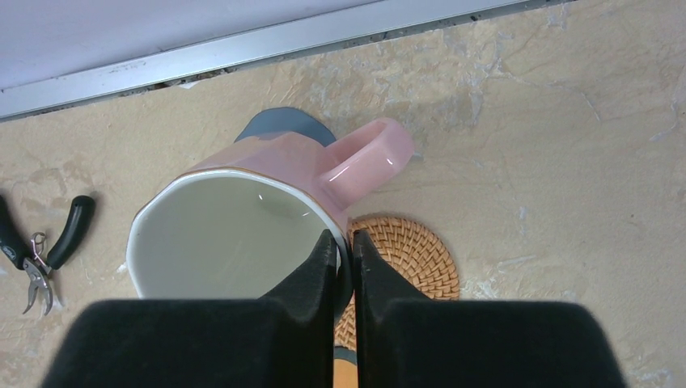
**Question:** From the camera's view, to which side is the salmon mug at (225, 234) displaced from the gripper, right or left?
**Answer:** Left.

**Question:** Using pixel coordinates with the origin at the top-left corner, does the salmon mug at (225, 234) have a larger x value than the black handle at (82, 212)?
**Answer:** Yes.

